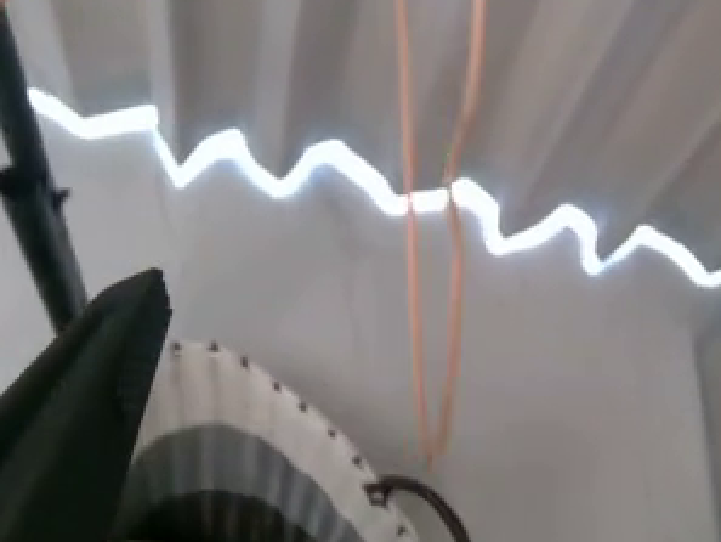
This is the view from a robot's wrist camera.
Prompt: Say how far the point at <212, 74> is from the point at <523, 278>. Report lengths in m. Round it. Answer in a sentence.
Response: The direct distance between the point at <212, 74> and the point at <523, 278> works out to 0.6 m.

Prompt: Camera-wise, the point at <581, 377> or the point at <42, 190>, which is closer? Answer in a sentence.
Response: From the camera's viewpoint, the closer of the point at <581, 377> and the point at <42, 190> is the point at <42, 190>.

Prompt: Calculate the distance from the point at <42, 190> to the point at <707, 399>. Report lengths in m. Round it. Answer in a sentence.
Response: The straight-line distance between the point at <42, 190> and the point at <707, 399> is 1.2 m.

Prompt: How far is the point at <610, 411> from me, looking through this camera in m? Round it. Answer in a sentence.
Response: The point at <610, 411> sits 1.3 m from the camera.

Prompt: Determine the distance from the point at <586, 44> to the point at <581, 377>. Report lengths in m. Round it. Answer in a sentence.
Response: A string stretched from the point at <586, 44> to the point at <581, 377> would measure 0.6 m.

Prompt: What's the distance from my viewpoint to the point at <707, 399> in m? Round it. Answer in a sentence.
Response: In camera coordinates, the point at <707, 399> has a depth of 1.4 m.

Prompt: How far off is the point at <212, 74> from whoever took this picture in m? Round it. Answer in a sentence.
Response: The range from the camera to the point at <212, 74> is 1.2 m.

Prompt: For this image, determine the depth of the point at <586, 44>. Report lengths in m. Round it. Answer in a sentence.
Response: The camera is separated from the point at <586, 44> by 1.1 m.

